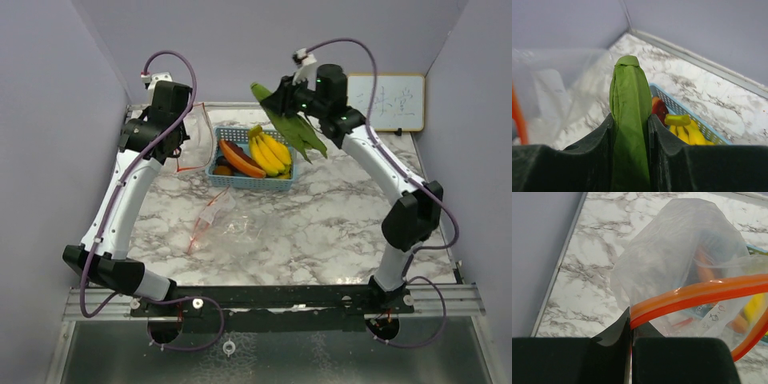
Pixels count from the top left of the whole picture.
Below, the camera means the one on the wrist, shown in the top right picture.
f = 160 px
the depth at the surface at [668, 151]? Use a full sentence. The distance between the lens and the surface at [668, 151] is 0.063 m.
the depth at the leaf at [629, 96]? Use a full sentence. The distance between the lens and the leaf at [629, 96] is 0.127 m.
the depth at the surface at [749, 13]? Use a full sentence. The distance between the lens and the surface at [749, 13] is 0.329 m.
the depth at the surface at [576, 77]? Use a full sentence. The distance between the lens and the surface at [576, 77] is 0.712 m.
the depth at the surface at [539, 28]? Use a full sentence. The distance between the lens and the surface at [539, 28] is 0.535 m.
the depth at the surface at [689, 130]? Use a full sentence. The distance between the lens and the surface at [689, 130] is 0.354 m.
